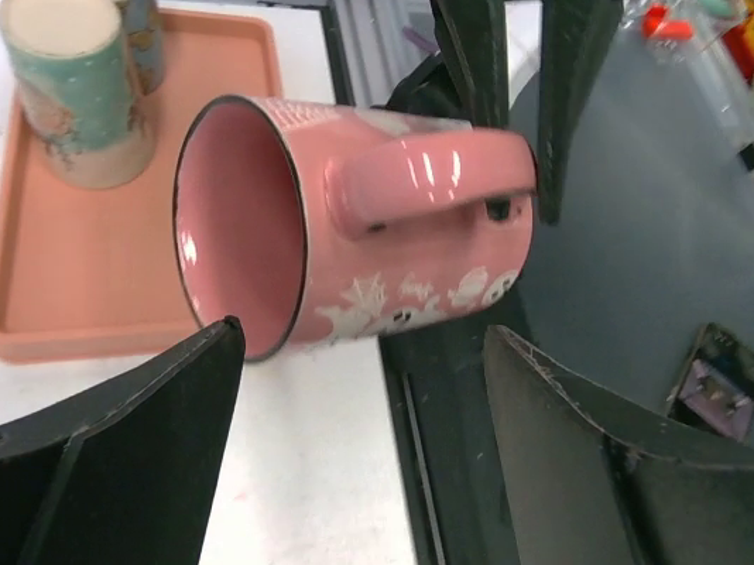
Q1. Which is the more faraway one, the tray near (81, 276) or the pink mug near (332, 222)?
A1. the tray

Q2. Before I pick it up, is the pink mug near (332, 222) wider than 0.047 metres?
A2. yes

Q3. distance the tray near (81, 276) and the pink mug near (332, 222)
(Unit: m)
A3. around 0.363 metres

Q4. Give me a length estimate for the pink mug near (332, 222). (Unit: m)
A4. around 0.133 metres

